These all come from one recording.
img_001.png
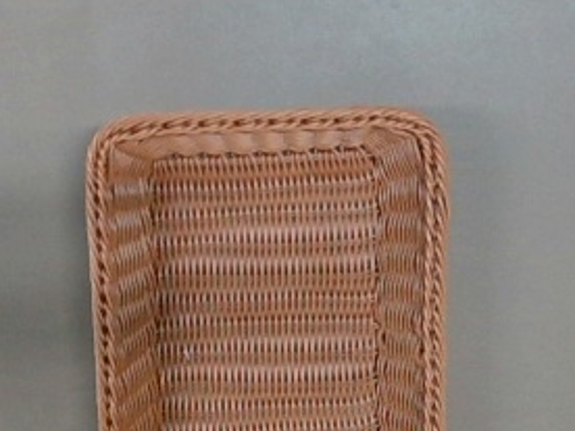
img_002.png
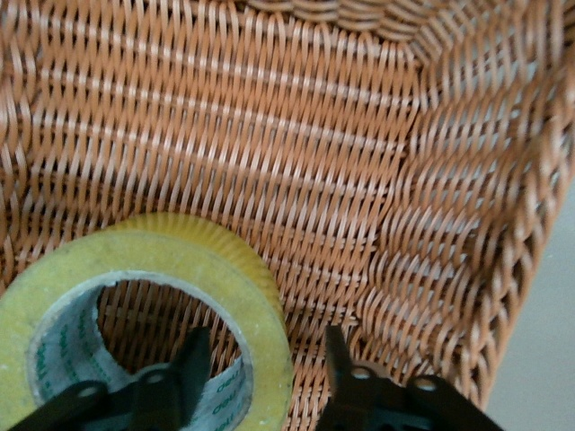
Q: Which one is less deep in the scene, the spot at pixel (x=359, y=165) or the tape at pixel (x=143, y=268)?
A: tape at pixel (x=143, y=268)
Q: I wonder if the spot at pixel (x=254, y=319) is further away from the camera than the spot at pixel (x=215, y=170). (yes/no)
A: No.
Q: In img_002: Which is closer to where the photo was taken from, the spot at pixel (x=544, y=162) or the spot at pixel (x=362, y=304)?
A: spot at pixel (x=544, y=162)
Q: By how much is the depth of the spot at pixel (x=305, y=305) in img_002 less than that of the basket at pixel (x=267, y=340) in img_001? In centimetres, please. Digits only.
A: 43.0
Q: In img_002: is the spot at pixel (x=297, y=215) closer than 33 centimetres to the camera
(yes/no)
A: Yes.
